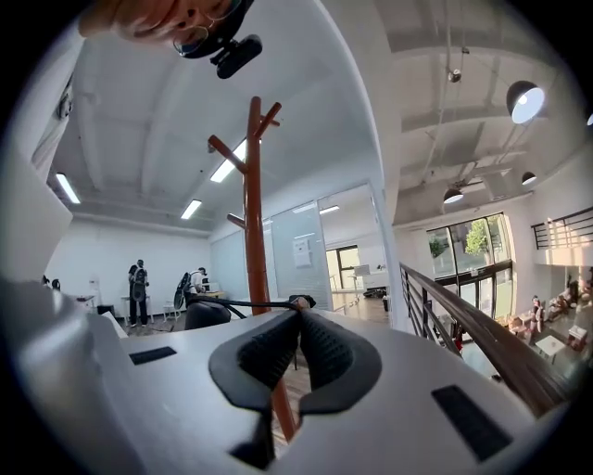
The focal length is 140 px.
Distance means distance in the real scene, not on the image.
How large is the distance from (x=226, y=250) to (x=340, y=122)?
464.8 cm

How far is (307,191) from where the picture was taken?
8.952 feet

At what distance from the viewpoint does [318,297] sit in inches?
93.01

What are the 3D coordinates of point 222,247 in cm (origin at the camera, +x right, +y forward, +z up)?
(-261.7, 443.9, -31.6)

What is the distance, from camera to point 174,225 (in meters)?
4.09

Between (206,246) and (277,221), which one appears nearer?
(277,221)

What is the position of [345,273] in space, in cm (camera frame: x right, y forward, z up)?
(182.8, 541.9, -141.7)

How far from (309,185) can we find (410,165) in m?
2.93

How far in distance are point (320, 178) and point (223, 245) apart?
3744 millimetres

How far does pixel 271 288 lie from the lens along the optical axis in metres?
3.02

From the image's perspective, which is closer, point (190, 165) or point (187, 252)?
point (190, 165)

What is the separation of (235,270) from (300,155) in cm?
351.7

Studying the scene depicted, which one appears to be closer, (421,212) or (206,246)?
(421,212)

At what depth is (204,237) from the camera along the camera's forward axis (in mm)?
5045

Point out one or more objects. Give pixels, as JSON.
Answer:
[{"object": "umbrella", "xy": [207, 316]}]

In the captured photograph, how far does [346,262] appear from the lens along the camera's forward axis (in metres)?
5.47

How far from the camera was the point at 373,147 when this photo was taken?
204.8 centimetres

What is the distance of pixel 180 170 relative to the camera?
2771mm
